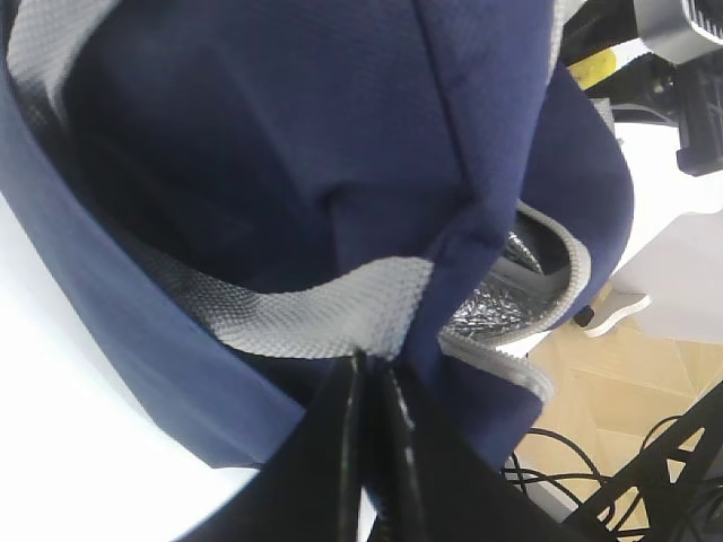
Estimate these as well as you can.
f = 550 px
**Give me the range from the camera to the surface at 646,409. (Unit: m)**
1.482 metres

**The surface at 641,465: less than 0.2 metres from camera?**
No

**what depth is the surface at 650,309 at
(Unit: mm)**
1337 millimetres

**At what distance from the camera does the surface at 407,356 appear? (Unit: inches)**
4.0 inches

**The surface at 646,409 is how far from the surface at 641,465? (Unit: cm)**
105.3 centimetres

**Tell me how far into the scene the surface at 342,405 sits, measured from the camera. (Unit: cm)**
9.3 centimetres

